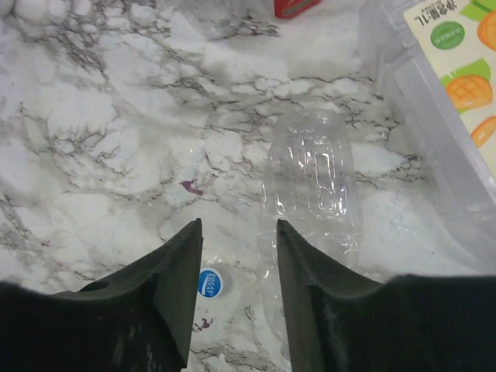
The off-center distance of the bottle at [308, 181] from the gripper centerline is 2.3 inches right.
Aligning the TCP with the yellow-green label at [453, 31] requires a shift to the right.
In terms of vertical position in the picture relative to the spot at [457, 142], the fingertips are further down.
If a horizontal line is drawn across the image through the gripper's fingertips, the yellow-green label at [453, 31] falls above it.
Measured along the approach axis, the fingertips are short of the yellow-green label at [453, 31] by 3.8 inches.
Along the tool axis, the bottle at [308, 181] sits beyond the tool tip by 3.9 inches.
